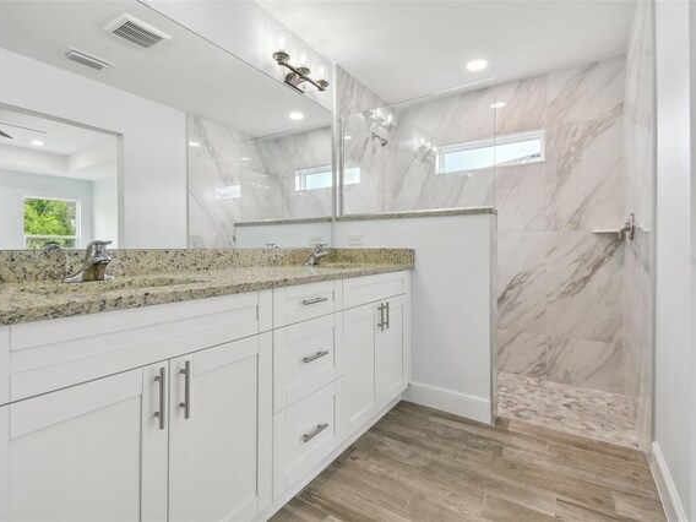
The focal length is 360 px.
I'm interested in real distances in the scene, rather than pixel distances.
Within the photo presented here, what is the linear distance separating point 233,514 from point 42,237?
3.63ft

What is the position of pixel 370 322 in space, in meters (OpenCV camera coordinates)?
(0.12, 0.32, 1.89)

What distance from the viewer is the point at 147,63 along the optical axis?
5.01ft

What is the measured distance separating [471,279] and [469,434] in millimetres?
842

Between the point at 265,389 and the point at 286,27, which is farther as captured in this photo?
the point at 286,27

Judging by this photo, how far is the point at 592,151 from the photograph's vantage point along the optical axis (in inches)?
107

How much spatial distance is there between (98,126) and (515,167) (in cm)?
285

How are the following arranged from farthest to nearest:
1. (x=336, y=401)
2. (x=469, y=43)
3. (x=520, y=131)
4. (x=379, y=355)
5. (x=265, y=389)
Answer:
(x=520, y=131) → (x=469, y=43) → (x=379, y=355) → (x=336, y=401) → (x=265, y=389)

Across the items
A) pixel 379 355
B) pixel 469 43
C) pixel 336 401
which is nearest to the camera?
pixel 336 401

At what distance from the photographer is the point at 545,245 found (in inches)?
113

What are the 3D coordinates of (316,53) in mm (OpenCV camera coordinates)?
(-222, -1473, 2562)

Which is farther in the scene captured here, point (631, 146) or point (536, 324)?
point (536, 324)

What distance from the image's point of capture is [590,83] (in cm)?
276

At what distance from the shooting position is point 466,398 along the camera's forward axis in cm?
215

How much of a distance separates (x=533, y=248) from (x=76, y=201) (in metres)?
2.96

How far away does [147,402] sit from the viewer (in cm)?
89

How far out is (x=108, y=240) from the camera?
1348 millimetres

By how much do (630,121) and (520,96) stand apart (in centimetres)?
96

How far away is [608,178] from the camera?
8.75ft

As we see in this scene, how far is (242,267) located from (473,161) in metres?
1.58

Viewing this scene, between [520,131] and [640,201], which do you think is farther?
[520,131]

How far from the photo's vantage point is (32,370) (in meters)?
0.70

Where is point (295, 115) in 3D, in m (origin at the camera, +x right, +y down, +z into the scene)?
(-0.35, -0.97, 2.42)
